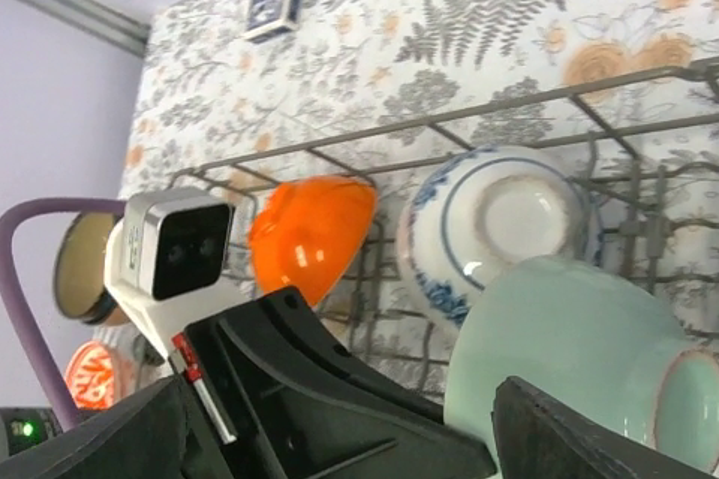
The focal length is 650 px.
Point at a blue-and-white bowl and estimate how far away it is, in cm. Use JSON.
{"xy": [496, 213], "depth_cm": 32.7}
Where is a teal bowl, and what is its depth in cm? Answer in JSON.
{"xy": [566, 328], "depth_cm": 23.0}
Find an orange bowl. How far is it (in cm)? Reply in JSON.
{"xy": [310, 226], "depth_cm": 44.1}
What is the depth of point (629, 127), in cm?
37.4
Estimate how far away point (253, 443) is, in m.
0.265
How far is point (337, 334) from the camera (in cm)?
51.2
